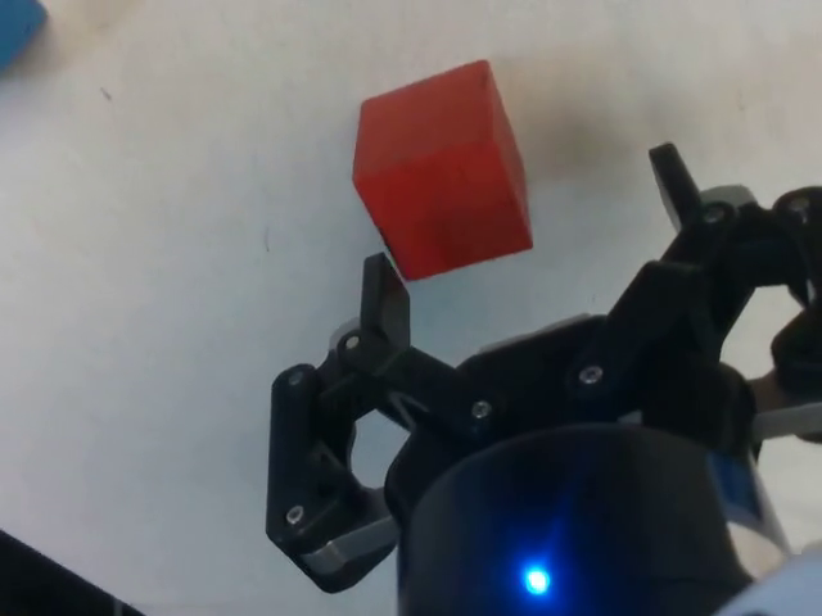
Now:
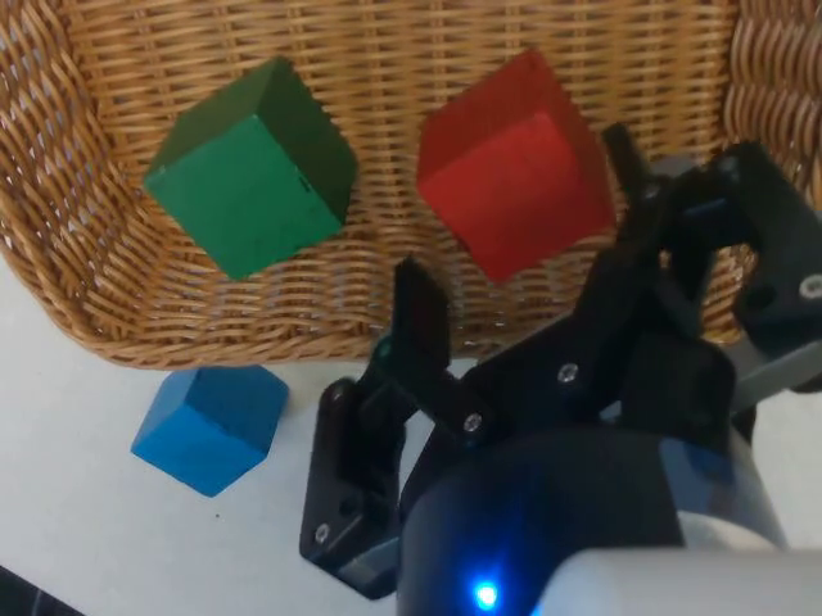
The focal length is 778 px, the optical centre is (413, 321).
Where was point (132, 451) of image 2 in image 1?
out of view
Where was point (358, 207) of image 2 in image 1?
out of view
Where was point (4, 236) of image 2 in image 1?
out of view
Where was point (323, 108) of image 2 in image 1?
out of view
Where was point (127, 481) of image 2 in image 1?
out of view
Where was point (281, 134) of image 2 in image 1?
out of view
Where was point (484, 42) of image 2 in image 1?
out of view
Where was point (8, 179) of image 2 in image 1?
out of view
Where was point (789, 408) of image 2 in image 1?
[757, 127]
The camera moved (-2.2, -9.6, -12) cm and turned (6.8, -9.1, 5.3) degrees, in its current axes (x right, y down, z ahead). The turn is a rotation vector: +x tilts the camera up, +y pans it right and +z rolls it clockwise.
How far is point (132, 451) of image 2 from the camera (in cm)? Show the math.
Match in image 1: out of view, so can't triangulate
Depth by eye ≈ 38.0 cm
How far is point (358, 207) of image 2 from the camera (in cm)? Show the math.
Match in image 1: out of view, so can't triangulate
Depth by eye ≈ 32.6 cm
